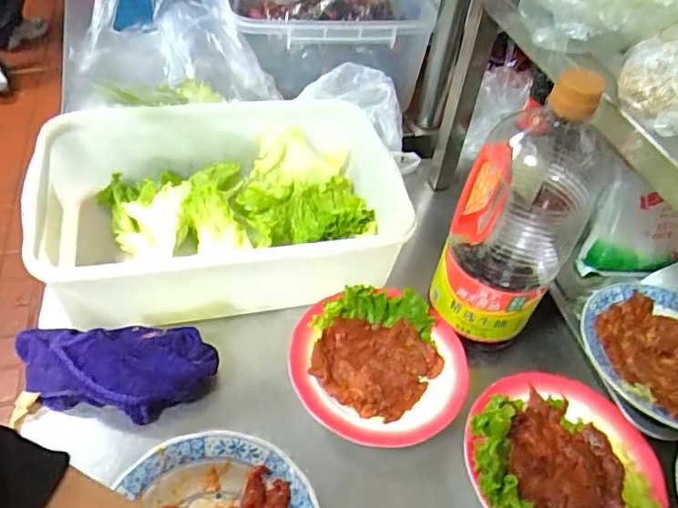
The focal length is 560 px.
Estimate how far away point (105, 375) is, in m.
0.482
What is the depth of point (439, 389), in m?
0.514
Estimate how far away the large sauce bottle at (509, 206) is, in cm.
49.9
